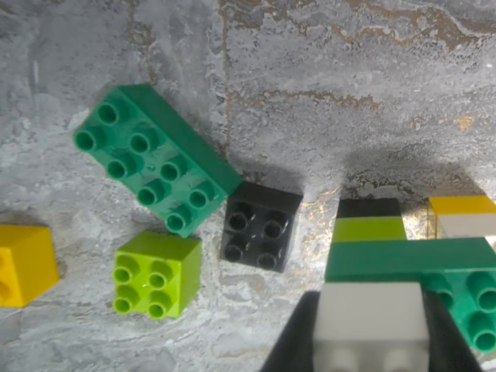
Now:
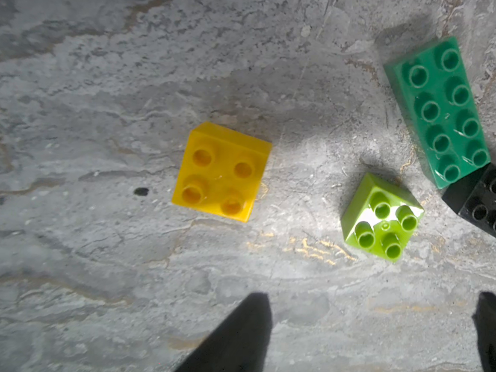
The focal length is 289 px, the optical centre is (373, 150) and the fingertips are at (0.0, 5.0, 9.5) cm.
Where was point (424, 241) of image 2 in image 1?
[240, 283]
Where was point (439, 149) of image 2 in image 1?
[148, 202]
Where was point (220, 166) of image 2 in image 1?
out of view
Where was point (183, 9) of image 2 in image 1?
out of view
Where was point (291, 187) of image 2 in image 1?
[84, 259]
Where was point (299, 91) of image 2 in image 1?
[48, 176]
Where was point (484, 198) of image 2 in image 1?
[228, 239]
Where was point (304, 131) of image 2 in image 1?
[70, 209]
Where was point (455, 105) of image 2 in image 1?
[141, 153]
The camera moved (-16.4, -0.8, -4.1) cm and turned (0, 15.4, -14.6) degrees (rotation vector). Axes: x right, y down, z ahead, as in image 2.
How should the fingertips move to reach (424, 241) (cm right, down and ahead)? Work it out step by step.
Match in image 1: (240, 283)
Lens distortion: small
With the camera's turn undone = (240, 283) rotated by (0, -15.4, 14.6) degrees = (92, 254)
Disparity in x = 92 - 424 = -332 px
Pixels from centre = 92 - 373 = -281 px
Depth = (focal length · move right - pixels from centre · move ahead) / disparity = (289 · (-16.4) - (-281) · (-4.1)) / (-332) = (-4739.6 - 1152.1) / (-332) = -5891.7 / (-332) = 17.7 cm
Right of the camera ≈ 3.1 cm
Down from the camera ≈ 5.3 cm
Offset = (right, down, depth) - fingertips = (3.1, 5.3, 17.7) - (0.0, 5.0, 9.5) = (3.1, 0.3, 8.2) cm
Between the fingers? no
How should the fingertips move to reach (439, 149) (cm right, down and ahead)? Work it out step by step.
Match in image 1: (148, 202)
Lens distortion: small
With the camera's turn undone = (148, 202) rotated by (0, -15.4, 14.6) degrees = (-23, 129)
Disparity in x = -23 - 439 = -462 px
Pixels from centre = -23 - 373 = -396 px
Depth = (focal length · move right - pixels from centre · move ahead) / disparity = (289 · (-16.4) - (-396) · (-4.1)) / (-462) = (-4739.6 - 1623.6) / (-462) = -6363.2 / (-462) = 13.8 cm
Right of the camera = (x - centre x) · depth / focal length = (439 - 373) · 13.8 / 289 = 3.2 cm
Down from the camera = (y - centre y) · depth / focal length = (149 - 150) · 13.8 / 289 = 0.0 cm
Offset = (right, down, depth) - fingertips = (3.2, 0.0, 13.8) - (0.0, 5.0, 9.5) = (3.2, -5.0, 4.3) cm
Between the fingers? no
